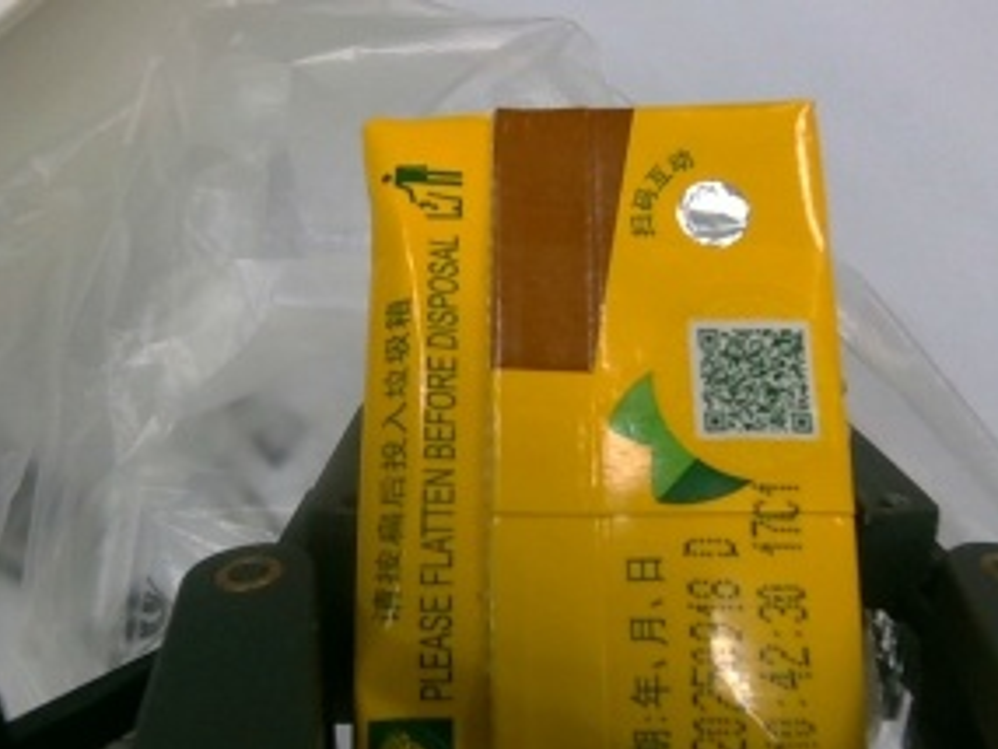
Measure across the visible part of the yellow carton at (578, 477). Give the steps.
Real size ≈ 4.7 cm
Endpoints: (365, 485), (848, 469)
Size in the image = √((848 - 365)² + (485 - 469)²) = 483 px
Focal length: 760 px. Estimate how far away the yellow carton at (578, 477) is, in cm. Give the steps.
Depth = focal length · real size / size in the image = 760 · 4.7 / 483 = 7.4 cm
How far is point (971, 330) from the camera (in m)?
0.210
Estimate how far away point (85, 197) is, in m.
0.161
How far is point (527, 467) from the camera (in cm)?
7.3
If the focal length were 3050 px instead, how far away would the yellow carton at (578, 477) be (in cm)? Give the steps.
Depth = focal length · real size / size in the image = 3050 · 4.7 / 483 = 29.7 cm
